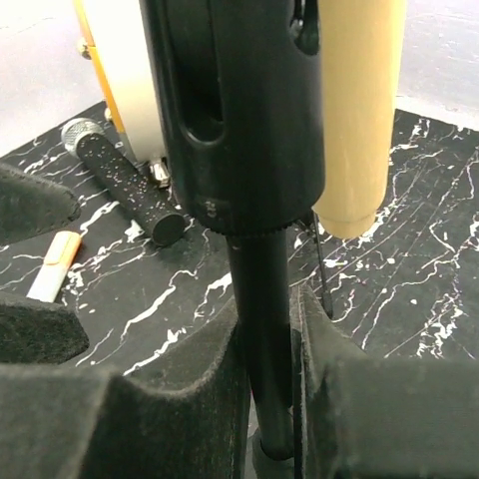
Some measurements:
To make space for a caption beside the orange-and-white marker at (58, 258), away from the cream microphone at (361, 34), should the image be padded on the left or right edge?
left
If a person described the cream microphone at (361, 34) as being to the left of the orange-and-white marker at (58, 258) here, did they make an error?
yes
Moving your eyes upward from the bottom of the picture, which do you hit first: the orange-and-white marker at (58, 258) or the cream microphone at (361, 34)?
the orange-and-white marker
